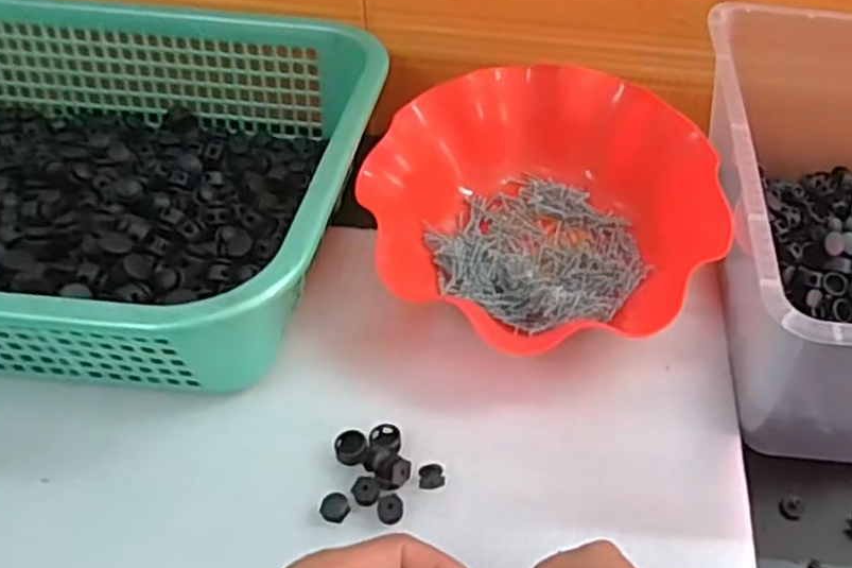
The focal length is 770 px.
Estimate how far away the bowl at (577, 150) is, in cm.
50.8
